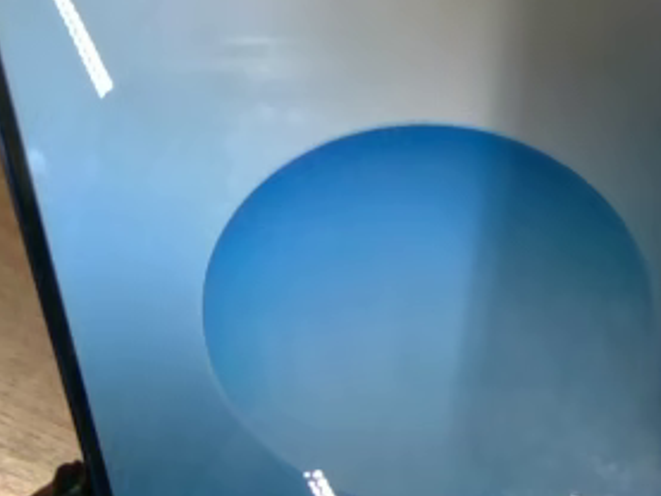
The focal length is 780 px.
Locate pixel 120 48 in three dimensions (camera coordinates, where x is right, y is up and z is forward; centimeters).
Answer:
(-1.7, 1.7, 6.8)

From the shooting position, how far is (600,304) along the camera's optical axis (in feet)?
0.238

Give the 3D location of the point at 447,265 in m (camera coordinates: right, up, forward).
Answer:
(0.011, -0.002, 0.073)

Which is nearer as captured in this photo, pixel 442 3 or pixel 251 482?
pixel 442 3

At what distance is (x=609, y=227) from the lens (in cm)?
6.9

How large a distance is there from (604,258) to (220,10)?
4.1 cm

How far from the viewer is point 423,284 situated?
0.245ft

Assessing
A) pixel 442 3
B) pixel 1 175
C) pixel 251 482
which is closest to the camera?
pixel 442 3

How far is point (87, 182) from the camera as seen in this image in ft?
0.239

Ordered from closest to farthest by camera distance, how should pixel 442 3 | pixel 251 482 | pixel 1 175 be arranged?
pixel 442 3
pixel 251 482
pixel 1 175

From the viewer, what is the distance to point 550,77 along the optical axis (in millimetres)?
64

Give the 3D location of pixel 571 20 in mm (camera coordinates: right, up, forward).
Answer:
(20, 19, 62)

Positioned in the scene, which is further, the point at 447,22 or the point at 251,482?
the point at 251,482

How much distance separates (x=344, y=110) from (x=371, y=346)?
0.079 ft

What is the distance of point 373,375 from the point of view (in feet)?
0.260

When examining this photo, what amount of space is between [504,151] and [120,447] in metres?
0.050

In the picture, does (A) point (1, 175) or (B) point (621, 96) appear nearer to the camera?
(B) point (621, 96)

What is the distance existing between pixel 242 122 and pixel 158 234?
14 millimetres

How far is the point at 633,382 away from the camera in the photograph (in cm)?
7.6

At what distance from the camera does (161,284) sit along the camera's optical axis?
0.077 m

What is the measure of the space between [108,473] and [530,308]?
1.90 inches

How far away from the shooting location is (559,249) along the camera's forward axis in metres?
0.071
